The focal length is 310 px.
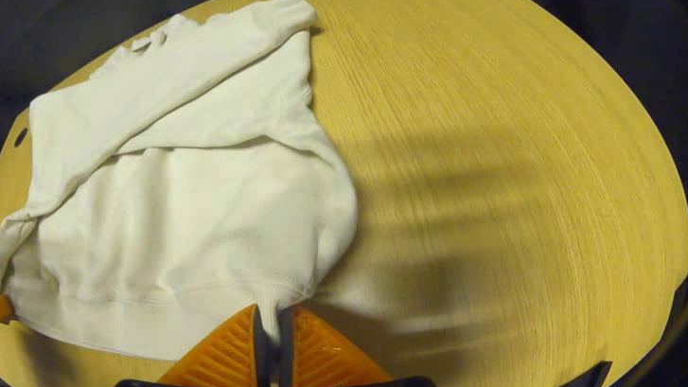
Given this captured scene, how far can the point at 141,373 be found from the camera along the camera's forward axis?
15.3cm

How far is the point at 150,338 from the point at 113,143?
0.219 m

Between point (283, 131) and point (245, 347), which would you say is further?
point (283, 131)

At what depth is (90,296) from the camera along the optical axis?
6.73 inches

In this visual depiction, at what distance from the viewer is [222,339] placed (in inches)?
4.03

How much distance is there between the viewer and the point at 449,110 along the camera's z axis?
0.239 m

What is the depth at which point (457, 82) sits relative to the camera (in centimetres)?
25.1

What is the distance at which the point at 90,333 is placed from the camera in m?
0.157

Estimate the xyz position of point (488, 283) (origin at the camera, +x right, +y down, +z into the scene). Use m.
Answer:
(0.096, 0.064, 0.172)

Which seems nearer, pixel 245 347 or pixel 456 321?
pixel 245 347

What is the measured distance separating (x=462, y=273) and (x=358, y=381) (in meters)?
0.116

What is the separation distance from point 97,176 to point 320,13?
350 millimetres

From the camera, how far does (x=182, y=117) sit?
9.75 inches

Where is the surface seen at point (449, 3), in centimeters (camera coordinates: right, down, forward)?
(15.6, -27.1, 30.8)

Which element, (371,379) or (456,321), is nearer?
(371,379)

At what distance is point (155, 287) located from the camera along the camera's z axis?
0.180 metres

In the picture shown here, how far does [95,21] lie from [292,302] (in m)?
0.667
